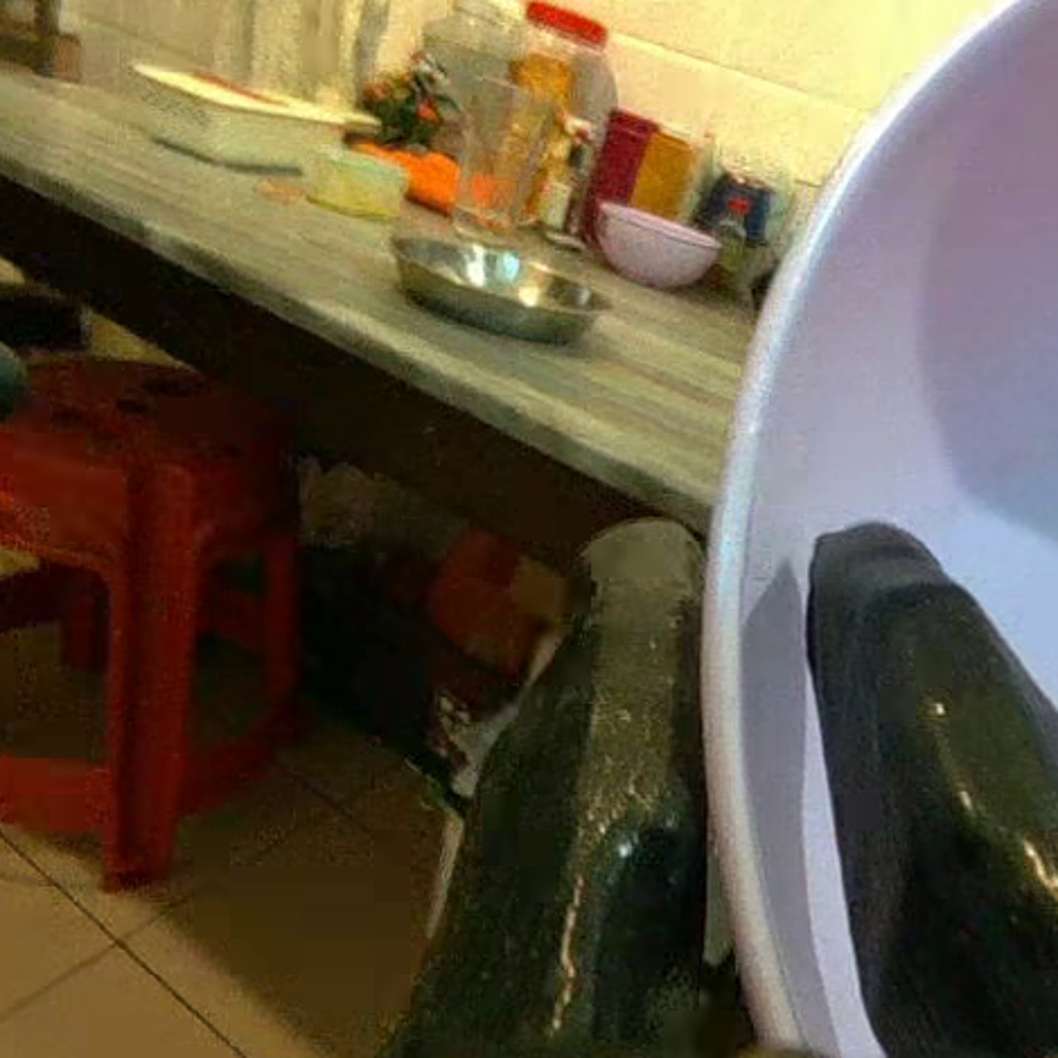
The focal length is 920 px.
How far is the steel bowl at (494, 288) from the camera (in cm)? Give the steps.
Physical span ≈ 13.5 cm
Endpoints: (397, 262), (595, 316)
Span in pixels = √((595 - 397)² + (316 - 262)²) = 205 px
Depth = focal length · physical span / span in pixels = 920 · 13.5 / 205 = 60.6 cm
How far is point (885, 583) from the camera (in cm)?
7.3
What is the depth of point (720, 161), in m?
1.116
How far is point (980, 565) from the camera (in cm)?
11.4
